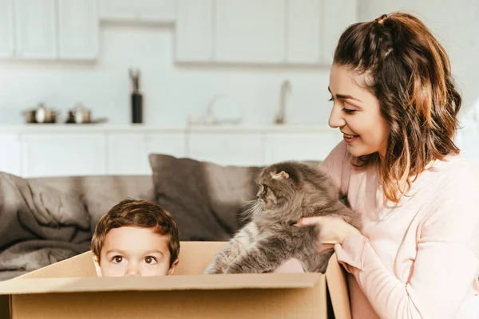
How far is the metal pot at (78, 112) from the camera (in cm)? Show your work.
Edges: (67, 113), (91, 113)
True size ≈ 21.6 cm
Size in the image = 91 − 67 = 24 px
Focal length ≈ 530 px
Distance from the camera = focal length × true size / size in the image = 530 × 21.6 / 24 = 477.0 cm
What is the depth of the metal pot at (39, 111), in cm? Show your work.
Edges: (22, 113), (57, 113)
True size ≈ 31.5 cm
Size in the image = 57 − 22 = 35 px
Distance from the camera = focal length × true size / size in the image = 530 × 31.5 / 35 = 477.0 cm
